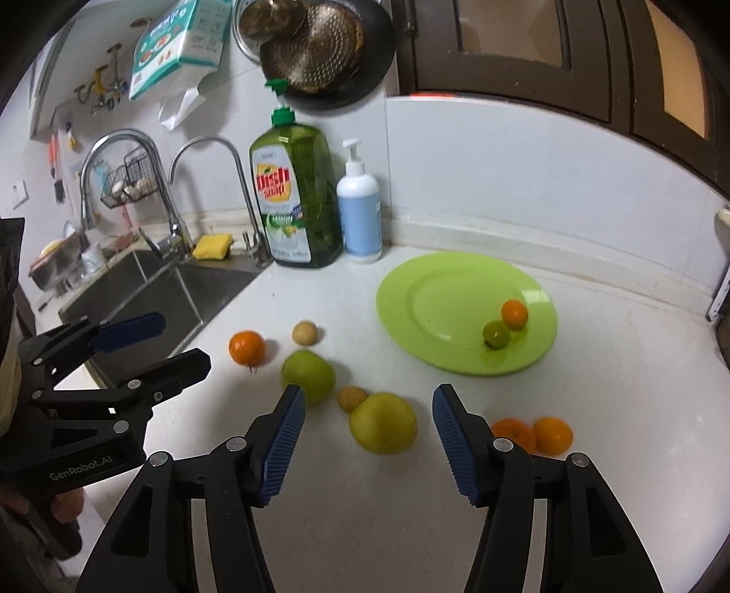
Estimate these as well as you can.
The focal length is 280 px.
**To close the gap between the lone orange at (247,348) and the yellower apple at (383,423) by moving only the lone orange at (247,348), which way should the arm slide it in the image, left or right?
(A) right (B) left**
A

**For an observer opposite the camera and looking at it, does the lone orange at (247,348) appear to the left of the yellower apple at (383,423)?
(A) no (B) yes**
A

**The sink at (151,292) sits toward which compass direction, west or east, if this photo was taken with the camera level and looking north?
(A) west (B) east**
A

